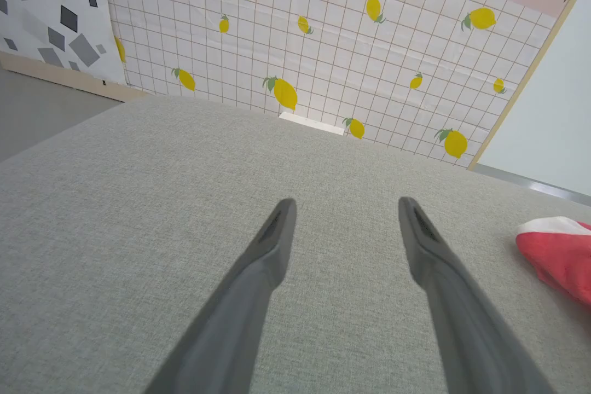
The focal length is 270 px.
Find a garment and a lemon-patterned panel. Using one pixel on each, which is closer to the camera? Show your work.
Garment: pixel (578, 257), depth ≈ 21.8 cm
Lemon-patterned panel: pixel (316, 54), depth ≈ 77.9 cm
Compare the depths: 21.8 < 77.9
Closer to the camera: garment
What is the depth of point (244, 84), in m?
0.860
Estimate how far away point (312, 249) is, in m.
0.212
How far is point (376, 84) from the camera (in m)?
0.806
